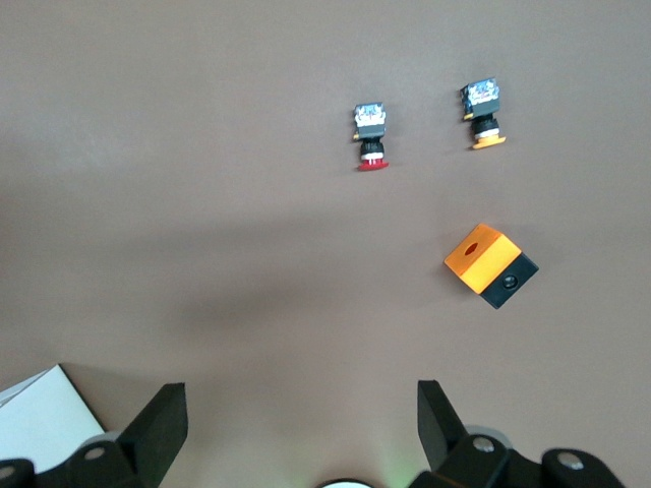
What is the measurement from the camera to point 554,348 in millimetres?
568

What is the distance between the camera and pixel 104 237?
541 millimetres

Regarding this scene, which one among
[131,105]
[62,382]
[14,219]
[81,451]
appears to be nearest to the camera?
[81,451]

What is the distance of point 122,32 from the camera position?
0.480 m

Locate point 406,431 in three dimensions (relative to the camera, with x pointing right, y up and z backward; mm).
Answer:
(122, -288, -606)

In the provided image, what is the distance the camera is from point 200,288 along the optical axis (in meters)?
0.556

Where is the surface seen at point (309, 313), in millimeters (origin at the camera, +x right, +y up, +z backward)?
(-26, -97, -562)

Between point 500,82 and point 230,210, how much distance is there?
1.257ft

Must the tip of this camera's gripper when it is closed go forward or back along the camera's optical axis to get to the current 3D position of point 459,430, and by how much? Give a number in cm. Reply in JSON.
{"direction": "back", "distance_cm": 5.1}

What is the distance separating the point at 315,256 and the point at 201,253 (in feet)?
0.518

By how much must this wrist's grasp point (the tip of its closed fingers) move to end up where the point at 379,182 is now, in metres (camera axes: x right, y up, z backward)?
(0.079, 0.143, -0.354)

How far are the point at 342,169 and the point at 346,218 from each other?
0.065m

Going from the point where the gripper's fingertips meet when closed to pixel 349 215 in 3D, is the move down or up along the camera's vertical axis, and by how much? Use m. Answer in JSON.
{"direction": "up", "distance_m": 0.101}

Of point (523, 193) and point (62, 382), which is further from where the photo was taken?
point (62, 382)

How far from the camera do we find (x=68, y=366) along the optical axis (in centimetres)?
58.9

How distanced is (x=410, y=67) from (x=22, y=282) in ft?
1.998

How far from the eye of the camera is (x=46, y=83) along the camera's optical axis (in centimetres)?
49.6

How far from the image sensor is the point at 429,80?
48.8 cm

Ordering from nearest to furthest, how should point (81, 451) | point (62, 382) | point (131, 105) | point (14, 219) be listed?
1. point (81, 451)
2. point (131, 105)
3. point (14, 219)
4. point (62, 382)

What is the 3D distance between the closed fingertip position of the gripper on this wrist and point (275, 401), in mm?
473

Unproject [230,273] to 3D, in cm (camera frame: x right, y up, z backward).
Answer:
(-13.6, -4.0, -55.1)

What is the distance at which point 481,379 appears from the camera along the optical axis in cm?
58.2

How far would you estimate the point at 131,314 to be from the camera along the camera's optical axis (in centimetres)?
56.7

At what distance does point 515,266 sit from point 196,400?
0.490m

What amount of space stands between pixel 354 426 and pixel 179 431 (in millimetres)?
515

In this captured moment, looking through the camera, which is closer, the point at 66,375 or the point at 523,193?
the point at 523,193
